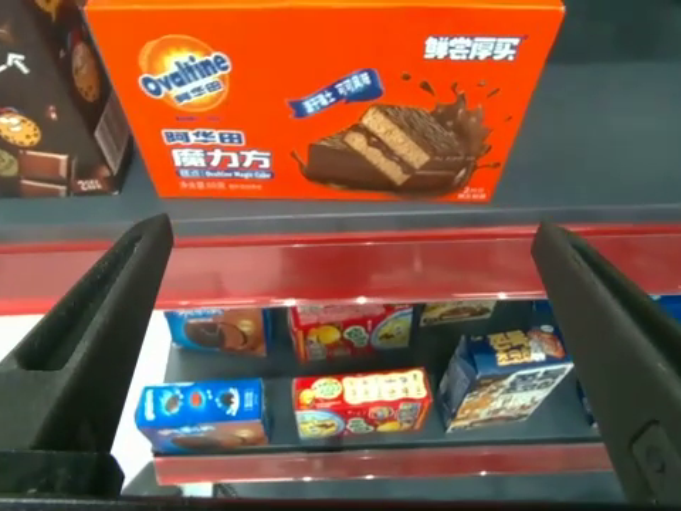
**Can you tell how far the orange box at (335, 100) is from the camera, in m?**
about 0.188 m

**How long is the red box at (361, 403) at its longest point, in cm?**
about 14.1 cm

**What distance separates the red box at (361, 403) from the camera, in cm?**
about 48.0 cm

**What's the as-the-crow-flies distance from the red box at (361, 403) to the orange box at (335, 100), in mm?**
about 364 mm

